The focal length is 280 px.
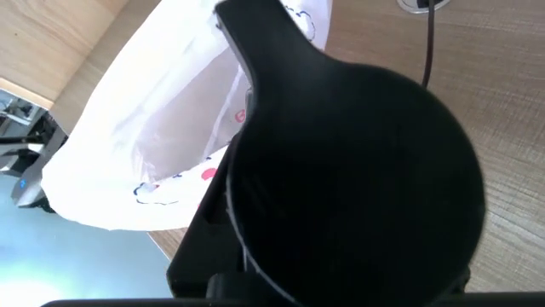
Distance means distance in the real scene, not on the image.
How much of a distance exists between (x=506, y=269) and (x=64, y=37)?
757 millimetres

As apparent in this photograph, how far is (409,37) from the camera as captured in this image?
1.006 ft

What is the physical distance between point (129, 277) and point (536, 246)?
1.325 m

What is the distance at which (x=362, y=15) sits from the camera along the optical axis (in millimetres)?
345

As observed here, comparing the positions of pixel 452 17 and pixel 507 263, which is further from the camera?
pixel 452 17

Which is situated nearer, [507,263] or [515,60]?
[507,263]

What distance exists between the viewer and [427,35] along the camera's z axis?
0.298 meters

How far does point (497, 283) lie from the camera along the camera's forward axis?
7.66 inches

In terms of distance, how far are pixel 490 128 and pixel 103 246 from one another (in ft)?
4.978

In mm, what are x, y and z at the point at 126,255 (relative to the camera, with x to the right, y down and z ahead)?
(-638, 458, 1215)

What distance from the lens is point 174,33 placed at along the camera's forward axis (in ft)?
0.984

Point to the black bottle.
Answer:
[341, 188]

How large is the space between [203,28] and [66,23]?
16.64 inches

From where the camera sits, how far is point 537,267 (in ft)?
0.623

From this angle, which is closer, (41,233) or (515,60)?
(515,60)

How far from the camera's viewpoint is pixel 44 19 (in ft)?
1.717

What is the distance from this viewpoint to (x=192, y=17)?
0.298 meters

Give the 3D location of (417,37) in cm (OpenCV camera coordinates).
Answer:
(16.1, -12.5, 30.1)

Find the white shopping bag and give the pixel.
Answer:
(162, 146)
